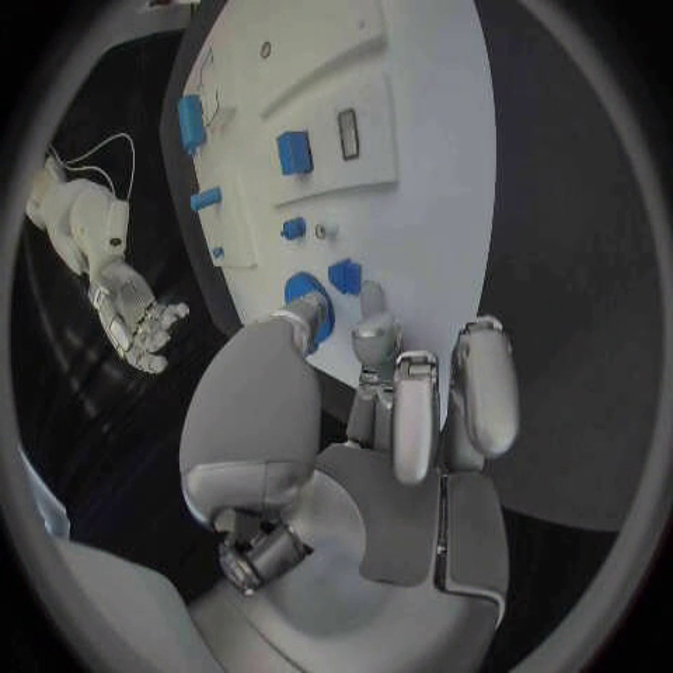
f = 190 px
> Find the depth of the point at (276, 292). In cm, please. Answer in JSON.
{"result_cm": 22.1}
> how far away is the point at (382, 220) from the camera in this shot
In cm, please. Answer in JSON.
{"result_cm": 10.7}
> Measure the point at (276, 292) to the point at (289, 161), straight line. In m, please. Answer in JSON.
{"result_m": 0.139}
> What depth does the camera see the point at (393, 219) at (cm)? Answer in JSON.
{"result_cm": 10.3}
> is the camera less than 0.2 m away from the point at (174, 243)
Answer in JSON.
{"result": false}
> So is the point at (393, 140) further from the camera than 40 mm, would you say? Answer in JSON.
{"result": true}
